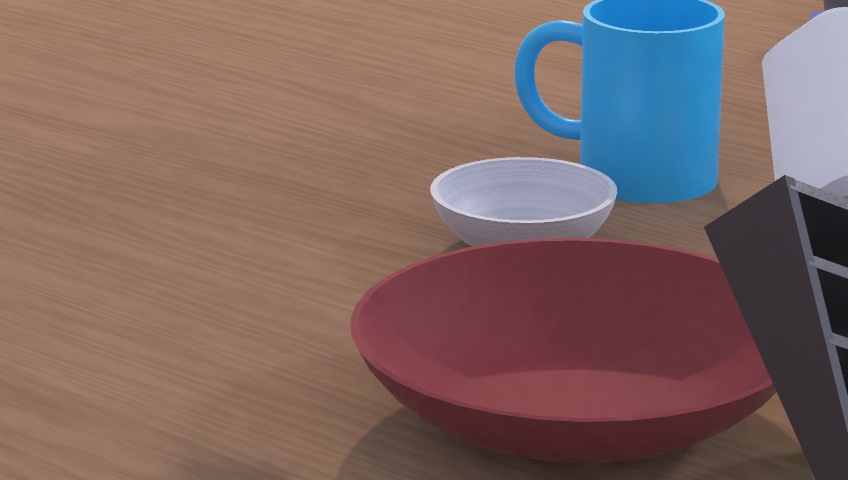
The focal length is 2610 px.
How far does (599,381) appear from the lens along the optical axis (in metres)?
1.046

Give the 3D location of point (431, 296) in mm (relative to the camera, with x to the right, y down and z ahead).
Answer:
(3, 23, 1067)

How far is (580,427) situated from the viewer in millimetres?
932

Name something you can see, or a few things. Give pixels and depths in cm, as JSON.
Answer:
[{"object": "bowl", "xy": [522, 200], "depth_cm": 121.8}]

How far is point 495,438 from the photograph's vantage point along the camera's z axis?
3.118 feet

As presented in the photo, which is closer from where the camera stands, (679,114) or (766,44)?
(679,114)

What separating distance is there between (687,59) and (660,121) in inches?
1.26

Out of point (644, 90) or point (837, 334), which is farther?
point (644, 90)

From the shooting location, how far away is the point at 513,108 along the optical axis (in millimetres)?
1373

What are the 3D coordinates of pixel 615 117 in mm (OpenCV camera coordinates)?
(90, -58, 1233)

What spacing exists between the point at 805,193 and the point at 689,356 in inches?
16.68

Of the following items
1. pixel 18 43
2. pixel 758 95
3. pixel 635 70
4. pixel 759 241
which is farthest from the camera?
pixel 18 43

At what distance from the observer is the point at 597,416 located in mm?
1016

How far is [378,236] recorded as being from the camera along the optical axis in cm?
120.4

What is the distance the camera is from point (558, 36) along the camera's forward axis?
4.140ft

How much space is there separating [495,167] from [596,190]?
0.166 ft

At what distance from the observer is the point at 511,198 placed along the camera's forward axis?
1.218 metres

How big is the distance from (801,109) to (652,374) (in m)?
0.389
